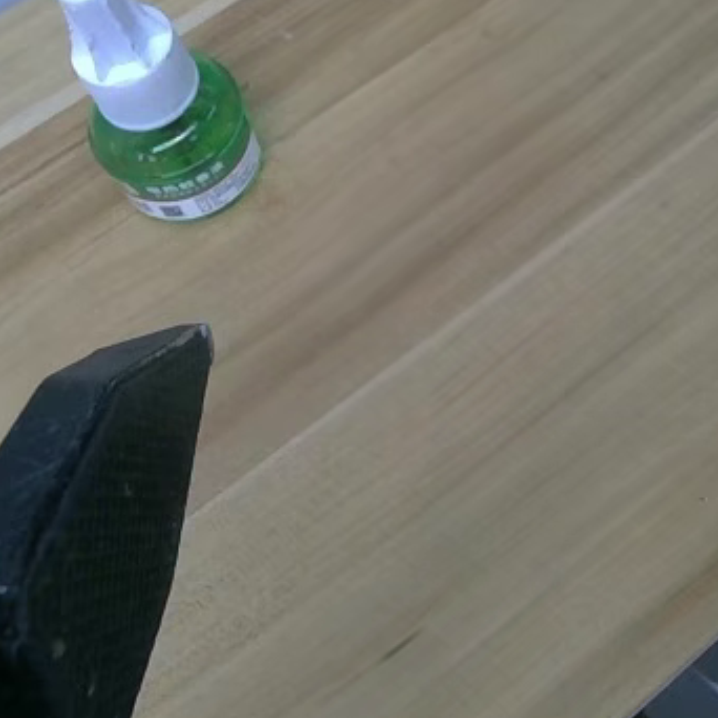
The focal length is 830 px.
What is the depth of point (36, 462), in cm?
6.6
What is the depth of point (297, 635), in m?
0.194
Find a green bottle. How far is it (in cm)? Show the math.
Location: (171, 133)
Edge pixels: (88, 136), (189, 51)
Size in the image = sqrt((189 - 88)^2 + (136 - 51)^2) = 132 px
Actual size: about 3.6 cm
Depth = focal length * actual size / size in the image = 830 * 3.6 / 132 = 22.6 cm
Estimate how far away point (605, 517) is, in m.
0.198
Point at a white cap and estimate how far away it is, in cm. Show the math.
Location: (129, 57)
Edge pixels: (76, 70), (163, 15)
Size in the image = sqrt((163 - 76)^2 + (70 - 15)^2) = 103 px
Actual size: about 2.5 cm
Depth = focal length * actual size / size in the image = 830 * 2.5 / 103 = 20.1 cm
